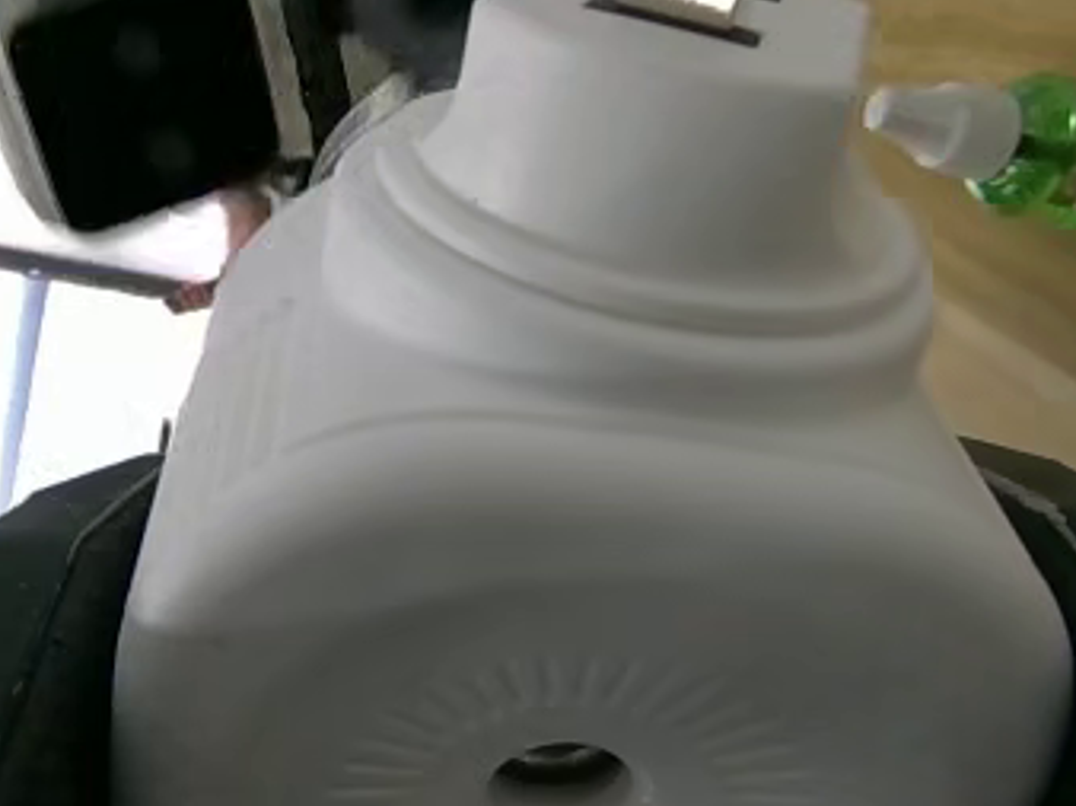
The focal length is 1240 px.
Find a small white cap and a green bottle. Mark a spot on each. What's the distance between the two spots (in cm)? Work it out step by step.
Small white cap: pixel (966, 129), depth: about 37.4 cm
Green bottle: pixel (1048, 144), depth: about 37.6 cm
Offset across the image: about 2.7 cm
Depth offset = 37.6 - 37.4 = 0.2 cm
Straight-line distance = sqrt(offset across the image^2 + depth offset^2) = sqrt(2.7^2 + 0.2^2) = 2.7 cm
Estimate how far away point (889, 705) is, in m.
0.071
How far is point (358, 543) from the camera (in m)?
0.065
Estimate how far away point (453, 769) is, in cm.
7.6
